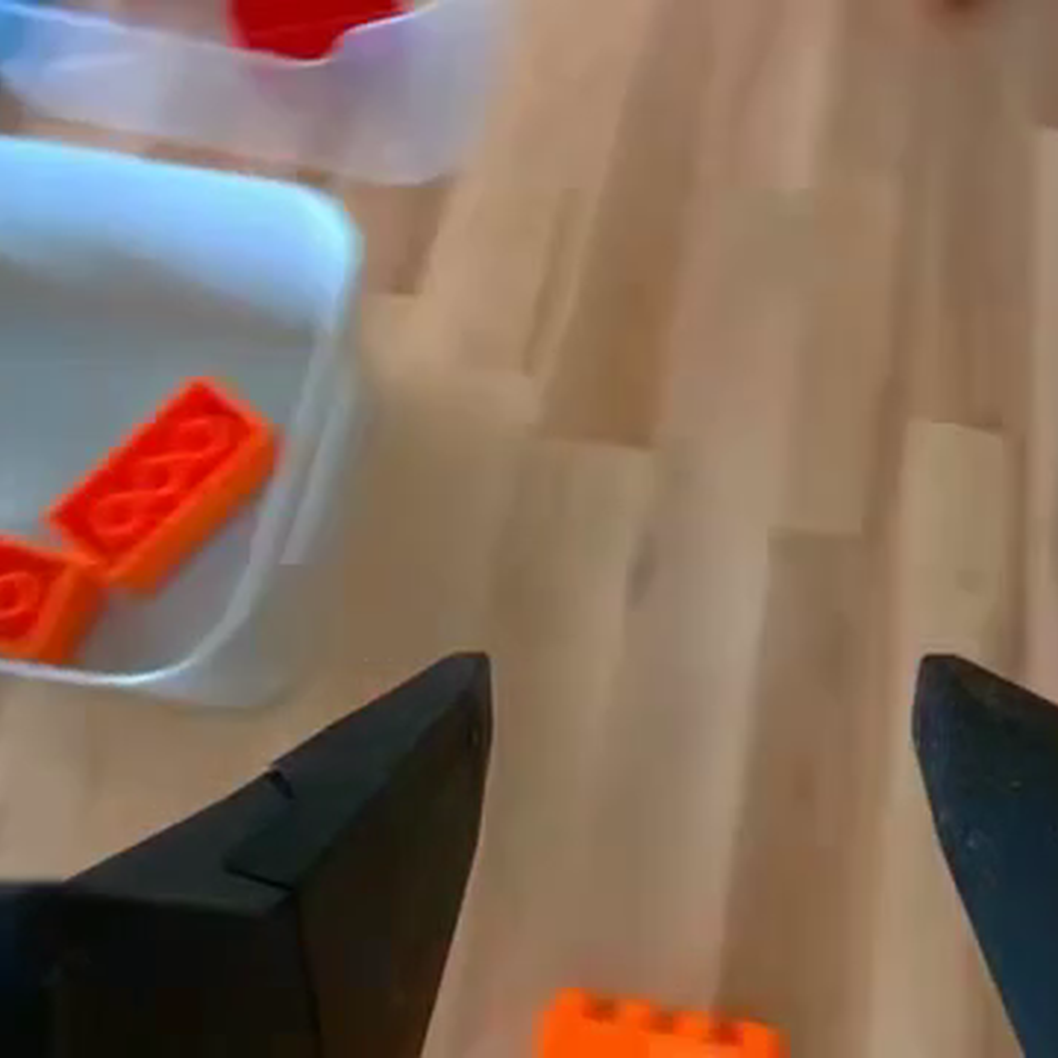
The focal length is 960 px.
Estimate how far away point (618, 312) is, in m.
0.34
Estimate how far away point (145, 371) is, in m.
0.32
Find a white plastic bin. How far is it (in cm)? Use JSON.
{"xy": [368, 113], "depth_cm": 32.5}
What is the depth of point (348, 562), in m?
0.30
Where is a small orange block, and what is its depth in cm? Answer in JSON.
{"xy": [16, 612], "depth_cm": 26.8}
